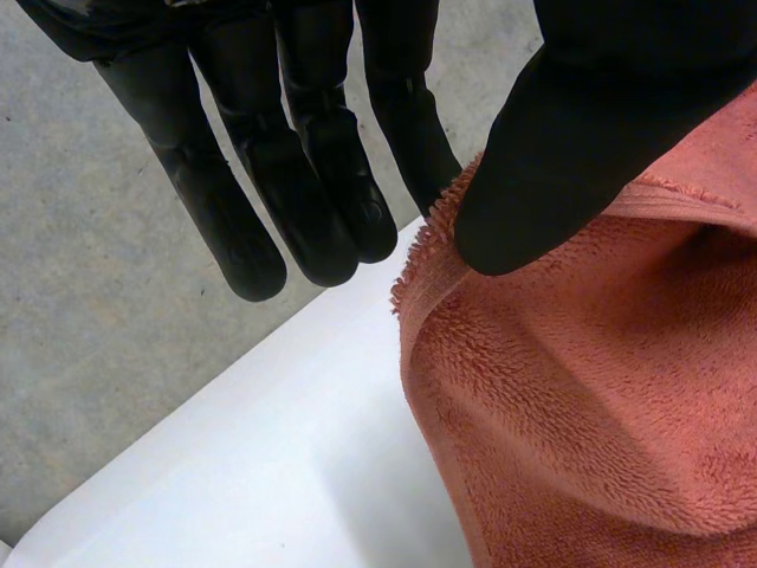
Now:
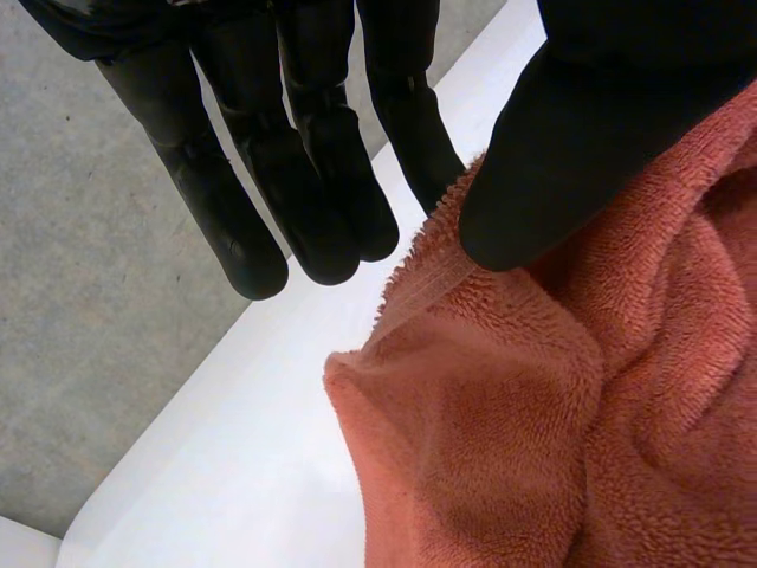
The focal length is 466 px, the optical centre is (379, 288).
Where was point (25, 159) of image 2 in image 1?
[81, 143]
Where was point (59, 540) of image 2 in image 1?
[10, 548]
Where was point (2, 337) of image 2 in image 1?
[11, 317]
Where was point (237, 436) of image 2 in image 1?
[223, 483]
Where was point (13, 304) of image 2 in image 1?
[31, 285]
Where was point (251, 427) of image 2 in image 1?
[241, 477]
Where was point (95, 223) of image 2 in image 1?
[133, 219]
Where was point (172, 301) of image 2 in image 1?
[191, 314]
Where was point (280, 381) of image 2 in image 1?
[285, 430]
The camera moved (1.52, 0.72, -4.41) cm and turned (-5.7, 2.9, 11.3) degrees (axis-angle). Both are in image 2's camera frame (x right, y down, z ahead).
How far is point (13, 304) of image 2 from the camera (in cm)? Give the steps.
Match in image 1: (31, 285)
Lens distortion: small
Without the rotation = (31, 285) rotated by (5.7, -2.9, -11.3) degrees = (-5, 311)
Parallax in x = -5 - 13 = -18 px
Pixels from centre = -5 - 379 = -384 px
Depth = (focal length · move right - pixels from centre · move ahead) / parallax = (466 · 1.52 - (-384) · (-4.41)) / (-18) = (708.32 - 1693.44) / (-18) = -985.12 / (-18) = 54.7 cm
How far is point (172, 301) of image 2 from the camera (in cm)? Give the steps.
Match in image 1: (191, 314)
Lens distortion: small
Without the rotation = (191, 314) rotated by (5.7, -2.9, -11.3) degrees = (168, 307)
Parallax in y = 307 - 301 = 6 px, too small to triangulate
Estimated depth ≈ 63.1 cm
